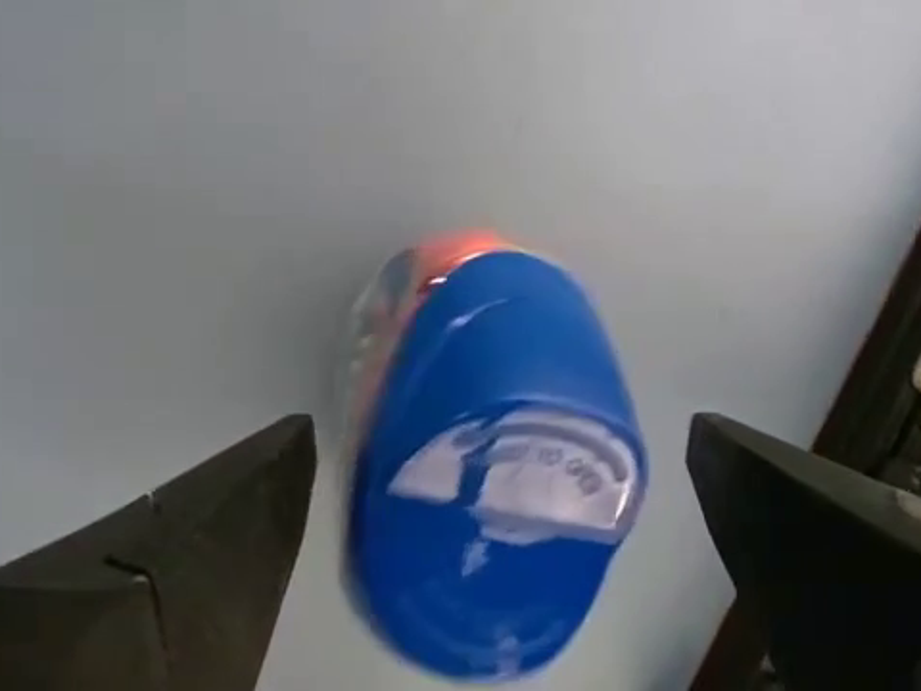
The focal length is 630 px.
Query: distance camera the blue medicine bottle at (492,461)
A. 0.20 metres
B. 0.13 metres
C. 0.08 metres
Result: C
